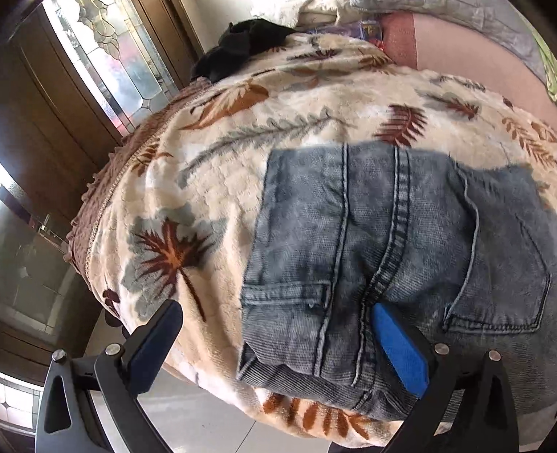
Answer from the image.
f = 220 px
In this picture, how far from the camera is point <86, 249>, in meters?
0.255 meters

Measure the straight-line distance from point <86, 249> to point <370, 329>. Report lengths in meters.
0.384 meters

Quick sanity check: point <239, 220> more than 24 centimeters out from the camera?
no

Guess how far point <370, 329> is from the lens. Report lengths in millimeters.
96 millimeters

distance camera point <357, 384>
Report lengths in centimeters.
8.1 centimeters

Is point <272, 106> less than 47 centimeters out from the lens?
yes

